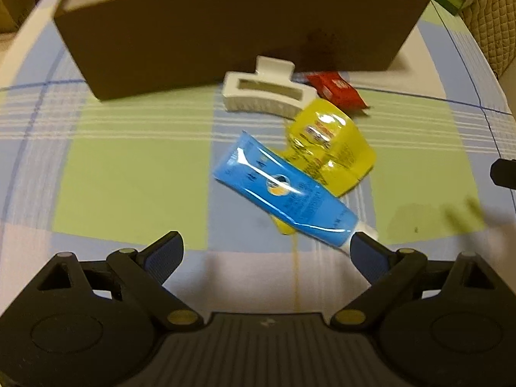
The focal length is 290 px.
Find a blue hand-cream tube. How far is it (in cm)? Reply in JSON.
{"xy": [282, 190], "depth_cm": 23.1}
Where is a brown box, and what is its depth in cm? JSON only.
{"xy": [323, 2], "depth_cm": 21.4}
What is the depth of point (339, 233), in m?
0.22
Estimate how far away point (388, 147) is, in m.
0.28
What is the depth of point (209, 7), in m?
0.20
